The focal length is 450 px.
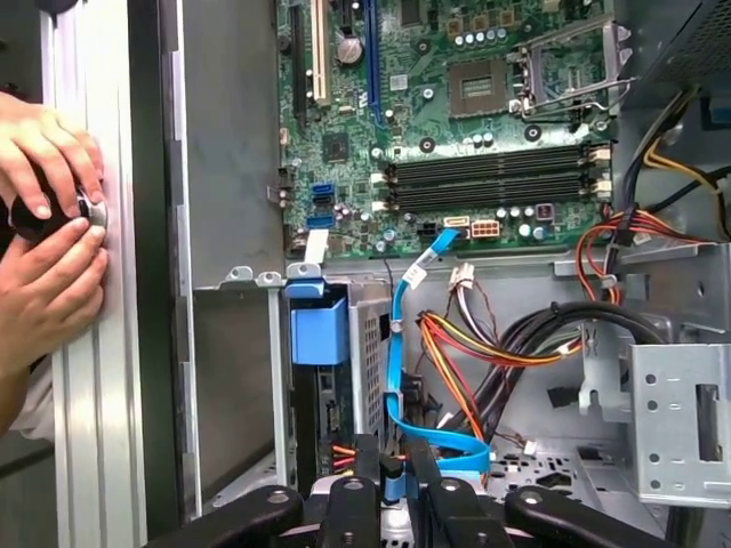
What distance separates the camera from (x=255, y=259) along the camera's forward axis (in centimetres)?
33.2

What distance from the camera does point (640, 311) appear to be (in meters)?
0.260

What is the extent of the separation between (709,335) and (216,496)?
245 mm

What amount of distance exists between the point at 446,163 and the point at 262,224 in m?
0.144

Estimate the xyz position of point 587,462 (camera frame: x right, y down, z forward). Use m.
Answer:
(0.152, 0.125, 0.307)

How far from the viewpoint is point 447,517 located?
92 mm

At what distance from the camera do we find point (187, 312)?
8.62 inches

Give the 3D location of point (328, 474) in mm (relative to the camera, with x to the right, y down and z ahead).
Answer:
(-18, 92, 214)

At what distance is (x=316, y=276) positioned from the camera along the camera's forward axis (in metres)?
0.211

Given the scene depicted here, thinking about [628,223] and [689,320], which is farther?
[628,223]

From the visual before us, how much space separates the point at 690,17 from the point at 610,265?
0.459ft

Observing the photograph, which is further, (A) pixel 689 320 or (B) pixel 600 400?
(B) pixel 600 400

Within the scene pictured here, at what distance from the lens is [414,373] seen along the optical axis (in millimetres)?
345

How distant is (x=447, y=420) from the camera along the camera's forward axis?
0.281 meters

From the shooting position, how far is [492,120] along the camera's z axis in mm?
326

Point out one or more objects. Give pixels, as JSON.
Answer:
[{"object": "light blue flat data cable", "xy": [396, 344]}]

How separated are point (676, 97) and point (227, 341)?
12.82 inches

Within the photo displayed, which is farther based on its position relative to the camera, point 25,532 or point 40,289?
point 25,532
